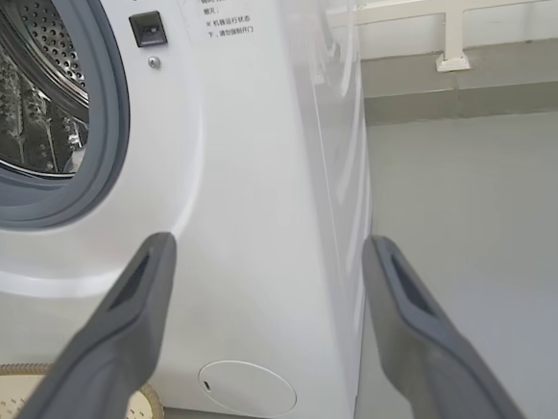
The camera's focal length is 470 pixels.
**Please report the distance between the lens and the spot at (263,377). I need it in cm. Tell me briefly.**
Roughly 49.5 cm from the viewpoint.

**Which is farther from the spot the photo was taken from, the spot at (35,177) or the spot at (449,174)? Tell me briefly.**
My answer is the spot at (449,174).

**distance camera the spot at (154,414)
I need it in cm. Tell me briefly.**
Approximately 44.2 cm.

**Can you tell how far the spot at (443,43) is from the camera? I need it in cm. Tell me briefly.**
Depth: 106.2 cm.

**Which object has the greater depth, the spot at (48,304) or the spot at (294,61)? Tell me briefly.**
The spot at (48,304) is deeper.

